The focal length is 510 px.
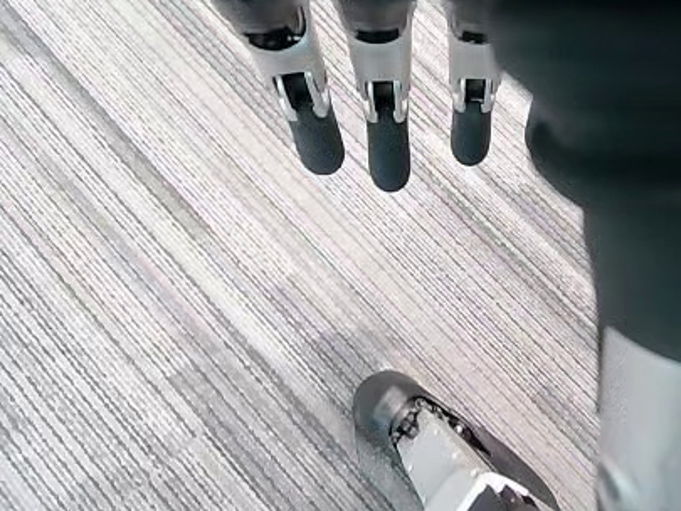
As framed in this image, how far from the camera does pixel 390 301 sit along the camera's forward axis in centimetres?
52.2

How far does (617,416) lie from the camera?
0.067 meters

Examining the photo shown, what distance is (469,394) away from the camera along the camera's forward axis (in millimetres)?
487

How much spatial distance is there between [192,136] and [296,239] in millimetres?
160

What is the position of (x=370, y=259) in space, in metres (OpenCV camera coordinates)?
(0.034, 0.004, 0.536)

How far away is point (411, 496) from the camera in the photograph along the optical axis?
0.466m

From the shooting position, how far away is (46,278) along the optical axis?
1.775ft

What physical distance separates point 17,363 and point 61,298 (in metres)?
0.066

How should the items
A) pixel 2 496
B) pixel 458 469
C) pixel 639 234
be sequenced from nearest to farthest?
pixel 639 234 < pixel 458 469 < pixel 2 496

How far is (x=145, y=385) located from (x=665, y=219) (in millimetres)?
519

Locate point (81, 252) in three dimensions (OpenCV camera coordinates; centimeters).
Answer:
(-24.7, -0.3, 54.8)

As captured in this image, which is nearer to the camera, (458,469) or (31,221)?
(458,469)

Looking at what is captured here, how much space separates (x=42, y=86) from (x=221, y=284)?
291 millimetres

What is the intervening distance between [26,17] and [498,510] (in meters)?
0.681

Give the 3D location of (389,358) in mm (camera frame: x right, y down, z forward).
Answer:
(50, 102, 505)

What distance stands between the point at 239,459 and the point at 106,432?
0.388ft

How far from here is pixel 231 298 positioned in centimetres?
53.2

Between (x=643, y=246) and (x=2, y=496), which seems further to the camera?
(x=2, y=496)

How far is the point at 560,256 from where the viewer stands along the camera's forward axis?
0.522 metres

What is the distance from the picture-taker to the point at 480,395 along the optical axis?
1.595ft

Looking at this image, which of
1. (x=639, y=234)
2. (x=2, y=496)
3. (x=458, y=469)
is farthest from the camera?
(x=2, y=496)

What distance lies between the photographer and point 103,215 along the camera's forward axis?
0.559m

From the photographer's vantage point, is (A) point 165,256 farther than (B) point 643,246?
Yes
